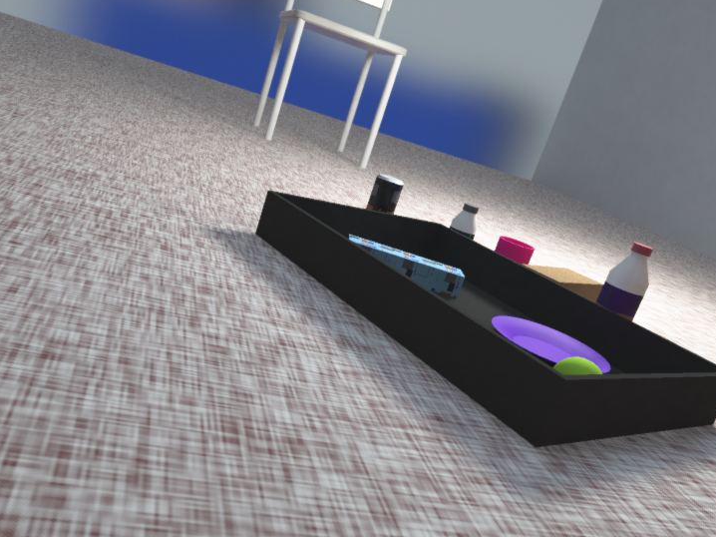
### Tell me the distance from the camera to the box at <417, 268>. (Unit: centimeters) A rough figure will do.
108

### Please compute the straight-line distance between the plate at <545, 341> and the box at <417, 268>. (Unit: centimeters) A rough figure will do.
23

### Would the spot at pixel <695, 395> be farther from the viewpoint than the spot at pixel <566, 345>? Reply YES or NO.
NO

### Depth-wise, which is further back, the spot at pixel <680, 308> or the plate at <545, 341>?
spot at pixel <680, 308>

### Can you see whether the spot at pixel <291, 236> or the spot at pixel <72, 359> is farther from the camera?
spot at pixel <291, 236>

